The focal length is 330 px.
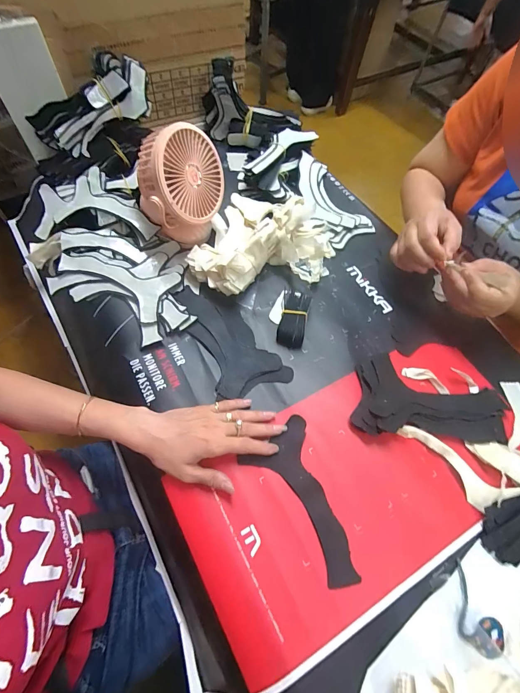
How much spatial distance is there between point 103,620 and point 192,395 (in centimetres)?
26.7

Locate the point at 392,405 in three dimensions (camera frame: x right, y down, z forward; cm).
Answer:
(17.1, 7.6, 43.2)

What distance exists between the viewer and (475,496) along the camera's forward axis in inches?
15.62

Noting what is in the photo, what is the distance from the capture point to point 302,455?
1.358ft

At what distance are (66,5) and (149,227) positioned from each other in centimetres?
48.1

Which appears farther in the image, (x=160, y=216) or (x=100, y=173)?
(x=100, y=173)

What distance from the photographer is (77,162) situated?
22.76 inches

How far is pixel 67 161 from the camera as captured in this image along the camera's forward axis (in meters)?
0.58

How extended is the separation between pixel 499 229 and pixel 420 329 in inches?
7.71

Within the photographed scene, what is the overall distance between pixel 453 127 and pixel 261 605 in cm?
71.2

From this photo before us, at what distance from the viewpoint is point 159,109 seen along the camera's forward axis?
68.6 cm

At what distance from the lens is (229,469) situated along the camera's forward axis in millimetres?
400

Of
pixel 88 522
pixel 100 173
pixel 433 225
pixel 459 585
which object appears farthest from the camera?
pixel 100 173

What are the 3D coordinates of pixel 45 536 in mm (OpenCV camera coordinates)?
(-184, 163, 283)

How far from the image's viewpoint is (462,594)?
355 mm

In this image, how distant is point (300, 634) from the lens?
32.8cm

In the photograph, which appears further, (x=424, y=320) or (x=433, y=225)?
(x=424, y=320)

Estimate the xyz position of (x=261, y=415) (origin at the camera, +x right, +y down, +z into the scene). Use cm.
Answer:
(0.2, 8.7, 42.0)

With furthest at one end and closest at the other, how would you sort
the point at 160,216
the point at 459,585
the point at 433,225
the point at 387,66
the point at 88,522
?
the point at 387,66 → the point at 160,216 → the point at 433,225 → the point at 88,522 → the point at 459,585

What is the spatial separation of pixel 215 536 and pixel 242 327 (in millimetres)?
276

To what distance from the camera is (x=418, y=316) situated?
528 mm

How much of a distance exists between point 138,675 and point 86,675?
87mm

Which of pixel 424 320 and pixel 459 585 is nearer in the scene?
pixel 459 585
